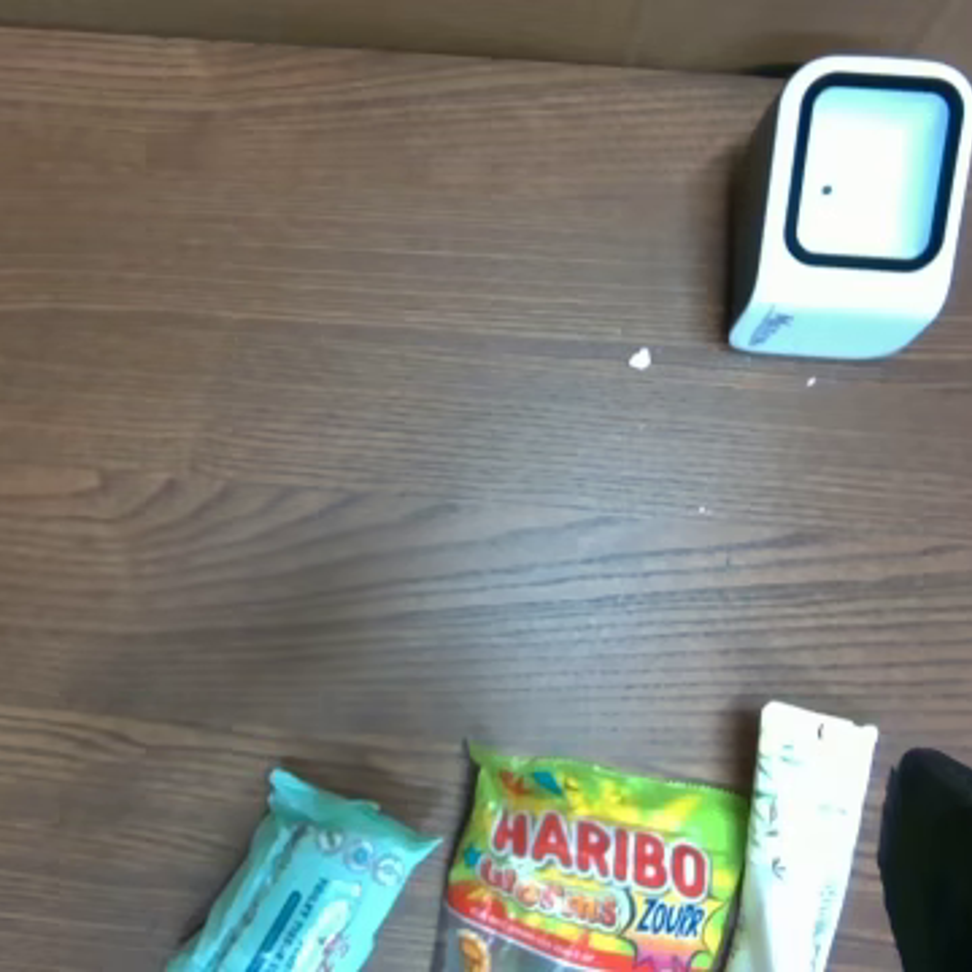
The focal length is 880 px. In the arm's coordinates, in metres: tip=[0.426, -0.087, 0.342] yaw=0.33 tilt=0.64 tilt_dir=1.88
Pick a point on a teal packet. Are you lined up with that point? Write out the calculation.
Teal packet: pixel (311, 892)
Where the gripper would land if lowered vertically: (396, 683)
Gap right in the image ≈ -0.037 m
Gap up in the image ≈ -0.091 m
Image right, in the arm's axes = (cos(yaw), sin(yaw)) = (cos(0.33), sin(0.33)) = (0.946, 0.324)
Image up, in the arm's axes = (-sin(yaw), cos(yaw)) = (-0.324, 0.946)
Move = gap right × image right + gap up × image up = -0.037 × (0.946, 0.324) + (-0.091) × (-0.324, 0.946) = (-0.006, -0.098) m
New position = tip + move = (0.426, -0.087) + (-0.006, -0.098) = (0.420, -0.185) m
Distance to move = √((-0.006)² + (-0.098)²) = 0.098 m
Lined up (within 0.02 m)? 0.098 ≥ 0.02, so no
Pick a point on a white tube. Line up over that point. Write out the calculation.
White tube: pixel (816, 746)
Where the gripper would land if lowered vertically: (396, 683)
Gap right in the image ≈ 0.193 m
Gap up in the image ≈ -0.027 m
Image right, in the arm's axes = (cos(yaw), sin(yaw)) = (cos(0.33), sin(0.33)) = (0.946, 0.324)
Image up, in the arm's axes = (-sin(yaw), cos(yaw)) = (-0.324, 0.946)
Move = gap right × image right + gap up × image up = 0.193 × (0.946, 0.324) + (-0.027) × (-0.324, 0.946) = (0.191, 0.037) m
New position = tip + move = (0.426, -0.087) + (0.191, 0.037) = (0.617, -0.050) m
Distance to move = √(0.191² + 0.037²) = 0.195 m
Lined up before the move (within 0.02 m)? 0.195 ≥ 0.02, so no
